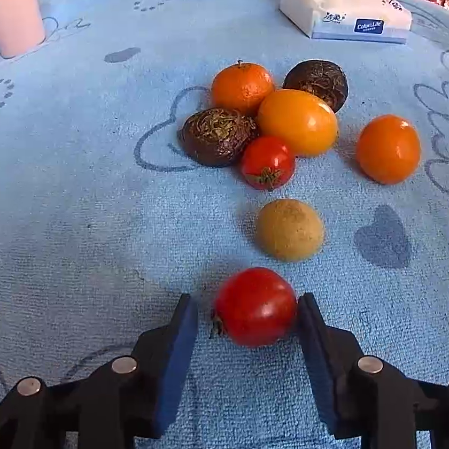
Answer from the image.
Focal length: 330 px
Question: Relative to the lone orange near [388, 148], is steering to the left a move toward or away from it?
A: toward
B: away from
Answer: B: away from

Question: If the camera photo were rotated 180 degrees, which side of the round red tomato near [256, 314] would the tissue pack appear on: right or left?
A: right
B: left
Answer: B: left

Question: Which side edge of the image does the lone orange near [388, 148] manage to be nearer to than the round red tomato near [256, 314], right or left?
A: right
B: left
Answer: A: right

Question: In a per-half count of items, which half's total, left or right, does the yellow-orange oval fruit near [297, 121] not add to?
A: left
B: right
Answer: A: left

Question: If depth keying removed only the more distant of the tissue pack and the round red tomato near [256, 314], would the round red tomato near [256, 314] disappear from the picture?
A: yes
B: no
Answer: B: no

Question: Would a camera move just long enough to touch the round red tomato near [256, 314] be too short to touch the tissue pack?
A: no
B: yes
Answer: B: yes

